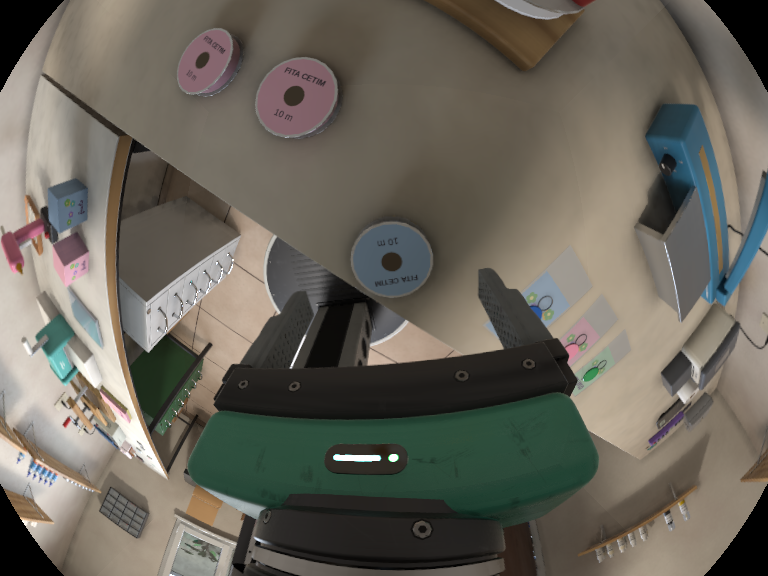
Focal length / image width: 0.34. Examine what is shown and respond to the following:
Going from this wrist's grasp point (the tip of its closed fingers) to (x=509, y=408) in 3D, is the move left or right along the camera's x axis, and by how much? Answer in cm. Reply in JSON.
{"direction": "right", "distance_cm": 2.6}

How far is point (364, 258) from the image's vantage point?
0.217m

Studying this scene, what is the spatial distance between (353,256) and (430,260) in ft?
0.213

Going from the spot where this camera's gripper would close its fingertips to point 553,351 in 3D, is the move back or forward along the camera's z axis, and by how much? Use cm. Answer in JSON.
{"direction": "back", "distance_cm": 8.4}

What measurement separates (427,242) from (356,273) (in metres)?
0.066

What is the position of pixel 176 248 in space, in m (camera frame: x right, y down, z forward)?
(-0.782, -0.149, 0.752)

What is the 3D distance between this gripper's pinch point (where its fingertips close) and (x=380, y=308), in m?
0.756

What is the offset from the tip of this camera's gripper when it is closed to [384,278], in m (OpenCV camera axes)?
(-0.005, -0.012, 0.060)

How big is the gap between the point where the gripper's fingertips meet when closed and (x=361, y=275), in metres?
0.066

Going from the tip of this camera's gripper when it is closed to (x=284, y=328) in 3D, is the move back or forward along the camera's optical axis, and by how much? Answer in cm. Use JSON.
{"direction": "back", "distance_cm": 3.4}

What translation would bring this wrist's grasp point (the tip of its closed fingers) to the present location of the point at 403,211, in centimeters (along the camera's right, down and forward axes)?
(1.2, -6.9, 5.1)

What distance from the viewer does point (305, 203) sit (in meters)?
0.215

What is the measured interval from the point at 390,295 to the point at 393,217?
2.72 inches

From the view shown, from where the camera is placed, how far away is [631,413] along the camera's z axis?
1.294 ft

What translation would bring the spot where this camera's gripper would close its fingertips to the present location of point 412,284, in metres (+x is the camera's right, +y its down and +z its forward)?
(0.020, -0.006, 0.061)

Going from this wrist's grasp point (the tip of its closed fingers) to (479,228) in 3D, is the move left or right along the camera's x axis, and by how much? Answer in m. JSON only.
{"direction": "right", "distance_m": 0.081}

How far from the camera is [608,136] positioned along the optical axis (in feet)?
0.519

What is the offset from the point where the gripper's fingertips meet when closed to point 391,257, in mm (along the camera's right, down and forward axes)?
(1, -29, 50)

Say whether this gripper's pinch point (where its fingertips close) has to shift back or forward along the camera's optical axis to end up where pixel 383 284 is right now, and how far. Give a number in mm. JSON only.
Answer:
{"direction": "forward", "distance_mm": 63}

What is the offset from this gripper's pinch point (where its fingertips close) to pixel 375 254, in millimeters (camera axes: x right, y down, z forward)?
(-12, -31, 50)
